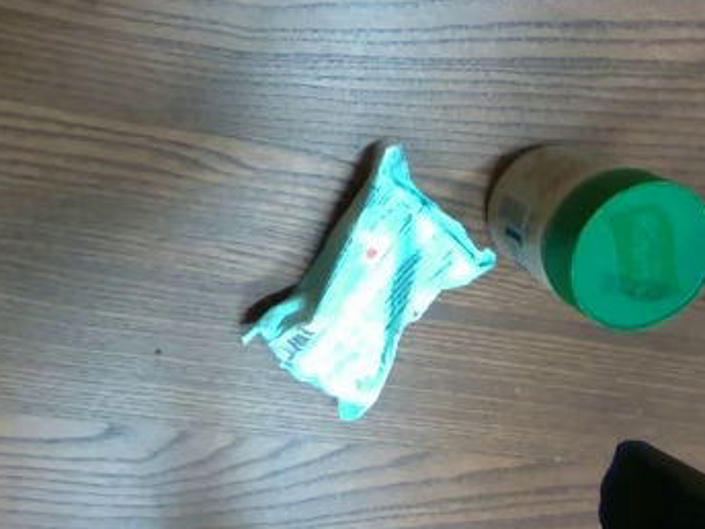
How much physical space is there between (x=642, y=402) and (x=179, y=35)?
1.113ft

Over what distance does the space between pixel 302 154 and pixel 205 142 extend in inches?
1.85

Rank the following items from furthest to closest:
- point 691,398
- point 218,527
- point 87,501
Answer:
point 691,398 > point 218,527 > point 87,501

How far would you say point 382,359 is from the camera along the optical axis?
34.3cm

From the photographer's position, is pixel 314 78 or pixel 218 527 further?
pixel 218 527

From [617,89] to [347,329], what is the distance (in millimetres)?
184

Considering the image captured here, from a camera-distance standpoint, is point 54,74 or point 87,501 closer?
point 54,74

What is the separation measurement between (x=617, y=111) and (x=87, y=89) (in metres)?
0.27

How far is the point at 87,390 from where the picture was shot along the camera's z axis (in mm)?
340

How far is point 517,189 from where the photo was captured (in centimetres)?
32.4

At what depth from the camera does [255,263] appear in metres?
0.34

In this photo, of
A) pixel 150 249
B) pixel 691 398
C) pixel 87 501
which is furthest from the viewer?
pixel 691 398

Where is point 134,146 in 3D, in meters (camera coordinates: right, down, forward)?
(-0.104, -0.056, 0.304)

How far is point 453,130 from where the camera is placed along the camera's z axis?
337 mm

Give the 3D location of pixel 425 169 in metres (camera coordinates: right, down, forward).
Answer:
(0.036, -0.048, 0.340)

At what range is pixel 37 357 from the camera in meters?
0.33

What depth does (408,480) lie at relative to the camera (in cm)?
40.4

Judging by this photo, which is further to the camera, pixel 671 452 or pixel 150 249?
pixel 671 452

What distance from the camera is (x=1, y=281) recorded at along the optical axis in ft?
1.02

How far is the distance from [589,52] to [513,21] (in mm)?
44

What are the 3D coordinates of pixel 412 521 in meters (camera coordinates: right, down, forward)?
(0.035, 0.155, 0.416)

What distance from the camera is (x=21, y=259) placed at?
0.31 meters

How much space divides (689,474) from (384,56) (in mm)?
263
